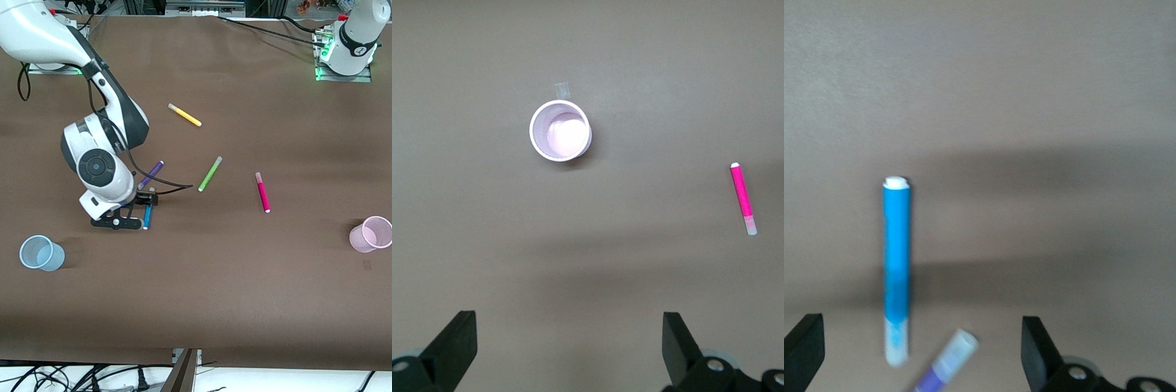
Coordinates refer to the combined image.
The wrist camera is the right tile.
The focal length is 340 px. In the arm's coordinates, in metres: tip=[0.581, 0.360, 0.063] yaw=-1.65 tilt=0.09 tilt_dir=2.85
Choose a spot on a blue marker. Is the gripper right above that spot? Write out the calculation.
Blue marker: at (896, 265)
Where the gripper would land: (933, 268)
Error right in the picture ~ -0.025 m
Error up in the picture ~ 0.006 m
Picture right, in the arm's axes = (cos(yaw), sin(yaw)) = (cos(-1.65), sin(-1.65)) = (-0.079, -0.997)
Picture up, in the arm's axes = (-sin(yaw), cos(yaw)) = (0.997, -0.079)
Move = error right * picture right + error up * picture up = -0.025 * (-0.079, -0.997) + 0.006 * (0.997, -0.079) = (0.008, 0.024) m
Goal = tip + move = (0.581, 0.360) + (0.008, 0.024) = (0.589, 0.384) m
Distance to move = sqrt(0.008**2 + 0.024**2) = 0.025 m
Lined up (within 0.02 m)? 0.025 >= 0.02, so no
